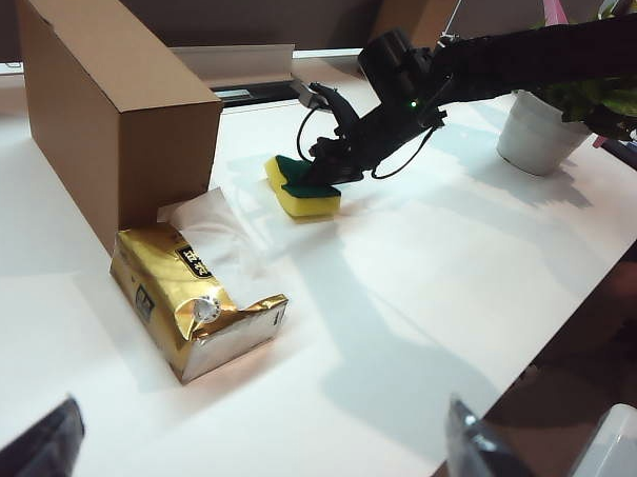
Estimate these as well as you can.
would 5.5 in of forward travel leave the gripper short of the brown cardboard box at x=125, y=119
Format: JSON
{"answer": true}
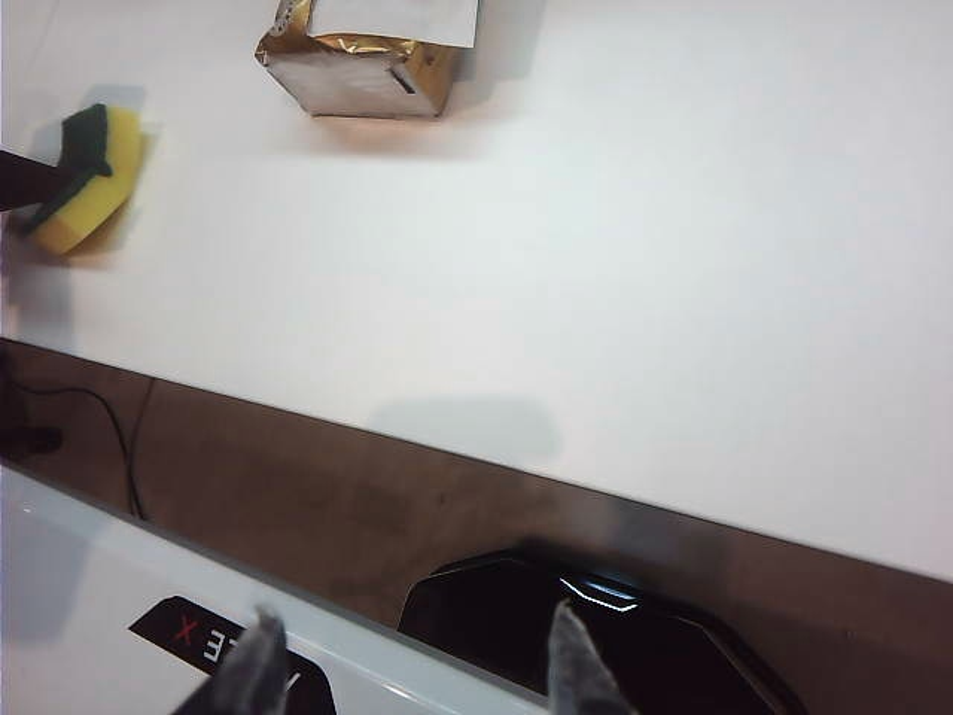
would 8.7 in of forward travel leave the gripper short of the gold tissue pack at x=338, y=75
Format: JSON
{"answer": true}
